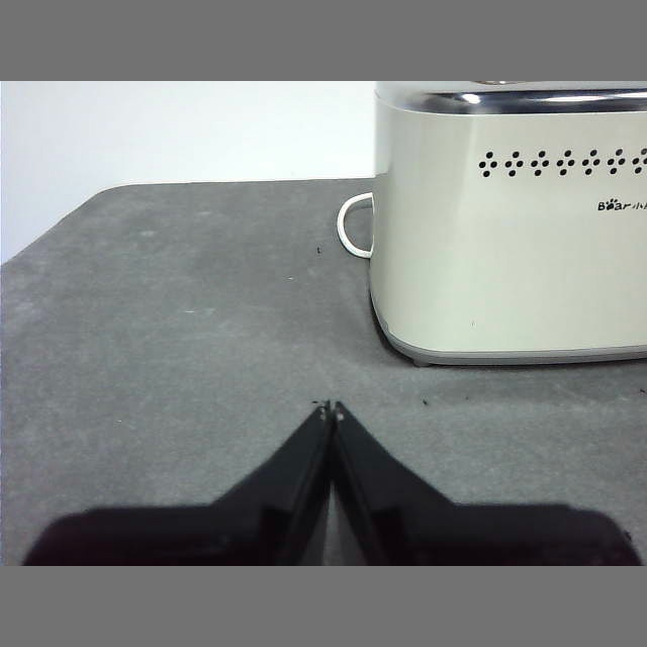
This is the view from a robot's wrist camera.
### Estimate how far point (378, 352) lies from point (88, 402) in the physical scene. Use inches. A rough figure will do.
8

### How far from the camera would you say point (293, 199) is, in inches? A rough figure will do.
26

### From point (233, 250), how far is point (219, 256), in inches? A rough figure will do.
1

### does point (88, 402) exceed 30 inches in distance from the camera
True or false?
false

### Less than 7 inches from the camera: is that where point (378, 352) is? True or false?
false

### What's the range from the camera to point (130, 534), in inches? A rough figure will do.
2

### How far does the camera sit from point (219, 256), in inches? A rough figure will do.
20

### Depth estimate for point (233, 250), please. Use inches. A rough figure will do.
20

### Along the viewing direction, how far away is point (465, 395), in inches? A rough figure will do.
12

